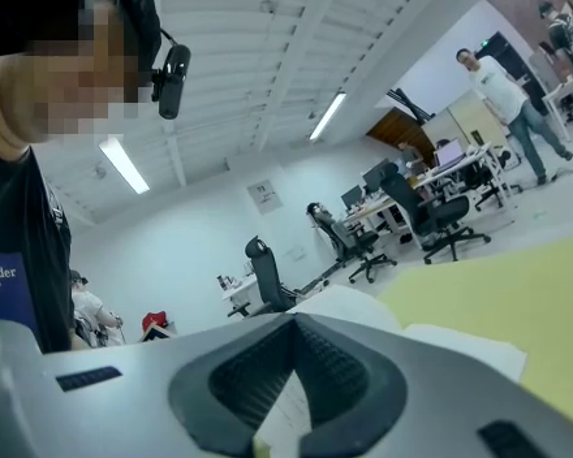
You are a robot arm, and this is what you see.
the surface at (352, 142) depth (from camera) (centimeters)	490.8
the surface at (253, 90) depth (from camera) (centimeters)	231.1
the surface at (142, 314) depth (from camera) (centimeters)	258.5
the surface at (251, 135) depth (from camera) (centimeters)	339.8
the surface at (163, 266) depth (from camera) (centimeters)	287.4
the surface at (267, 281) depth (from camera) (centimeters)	167.7
